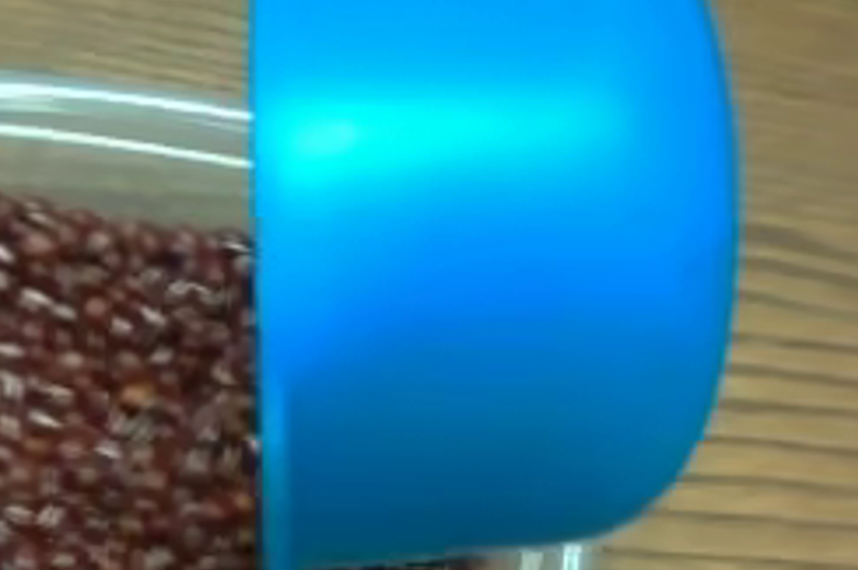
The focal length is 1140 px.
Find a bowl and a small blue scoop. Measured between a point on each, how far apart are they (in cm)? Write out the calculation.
Bowl: at (134, 152), depth ≈ 22.2 cm
Small blue scoop: at (492, 96), depth ≈ 10.0 cm
Gap in the image plane ≈ 5.2 cm
Depth gap = 22.2 - 10.0 = 12.2 cm
Distance = √(gap in the image plane² + depth gap²) = √(5.2² + 12.2²) = 13.3 cm
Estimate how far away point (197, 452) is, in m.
0.24
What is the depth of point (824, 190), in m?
0.32
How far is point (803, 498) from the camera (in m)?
0.29
